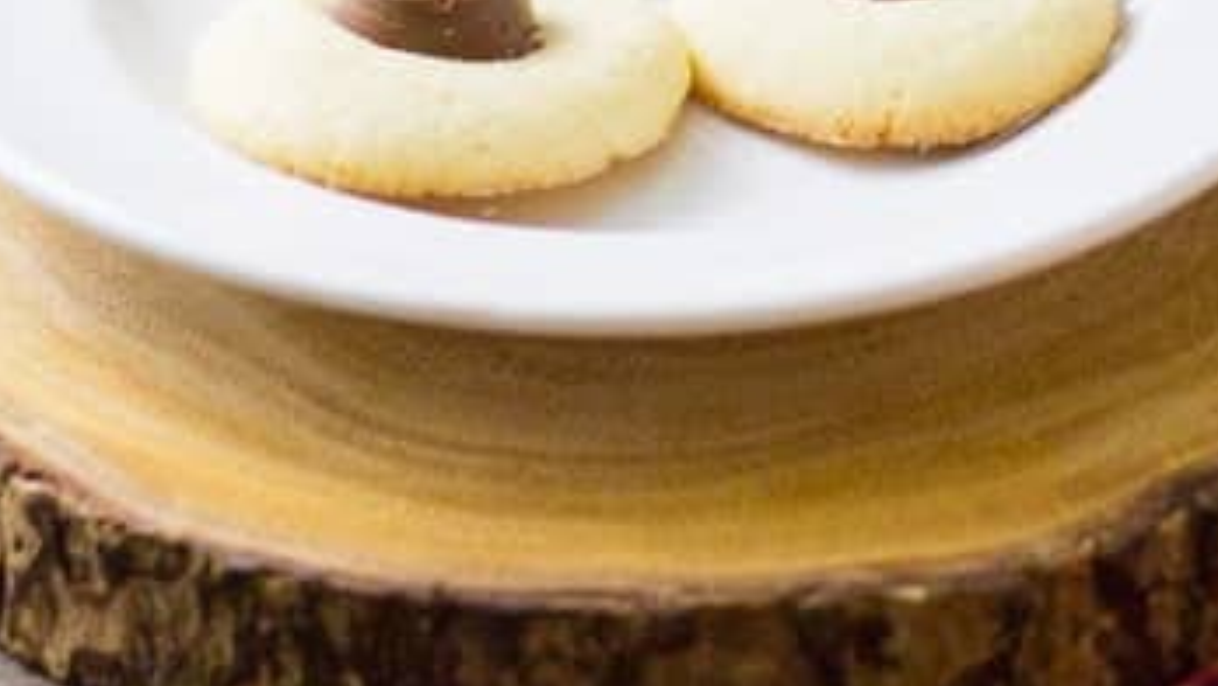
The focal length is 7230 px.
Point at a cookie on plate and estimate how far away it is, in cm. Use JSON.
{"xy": [442, 71], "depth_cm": 72.8}
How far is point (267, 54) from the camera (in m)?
0.73
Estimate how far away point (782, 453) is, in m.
0.72
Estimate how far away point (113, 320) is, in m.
0.73
